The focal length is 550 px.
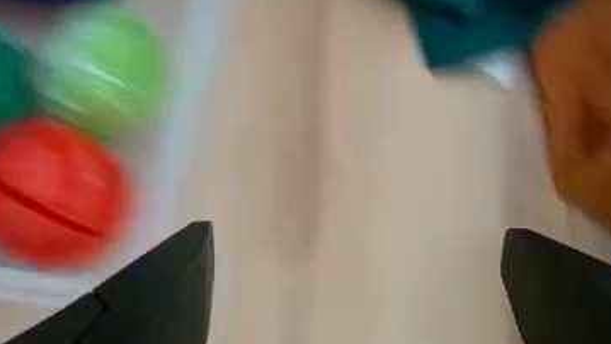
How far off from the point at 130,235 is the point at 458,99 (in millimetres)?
196

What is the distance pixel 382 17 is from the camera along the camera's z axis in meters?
0.316

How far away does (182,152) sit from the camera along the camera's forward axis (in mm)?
256

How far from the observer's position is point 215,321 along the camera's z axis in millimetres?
243

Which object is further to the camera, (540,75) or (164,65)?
(540,75)

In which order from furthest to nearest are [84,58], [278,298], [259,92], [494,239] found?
[494,239] > [259,92] > [278,298] > [84,58]

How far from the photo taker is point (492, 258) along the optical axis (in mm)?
302

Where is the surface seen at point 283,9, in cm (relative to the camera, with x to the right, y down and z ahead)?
(-1.2, -8.7, 29.4)

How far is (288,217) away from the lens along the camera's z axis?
26.7cm

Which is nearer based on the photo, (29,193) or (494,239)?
(29,193)

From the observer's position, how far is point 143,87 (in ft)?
0.700

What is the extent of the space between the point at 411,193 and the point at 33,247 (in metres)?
0.184

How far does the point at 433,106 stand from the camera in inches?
12.34

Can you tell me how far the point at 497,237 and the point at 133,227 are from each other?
0.193 meters

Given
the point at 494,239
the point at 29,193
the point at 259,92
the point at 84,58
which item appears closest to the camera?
the point at 29,193

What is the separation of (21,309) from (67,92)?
0.087 m

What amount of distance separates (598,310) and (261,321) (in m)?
0.186

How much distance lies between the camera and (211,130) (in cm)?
26.4

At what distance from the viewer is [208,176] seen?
0.258 metres

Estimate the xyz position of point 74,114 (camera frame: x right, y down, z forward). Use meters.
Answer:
(-0.087, -0.021, 0.207)

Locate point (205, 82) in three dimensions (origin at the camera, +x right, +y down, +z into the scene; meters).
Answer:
(-0.049, -0.043, 0.268)

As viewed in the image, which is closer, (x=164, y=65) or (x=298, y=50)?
(x=164, y=65)

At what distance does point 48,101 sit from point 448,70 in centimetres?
21.7
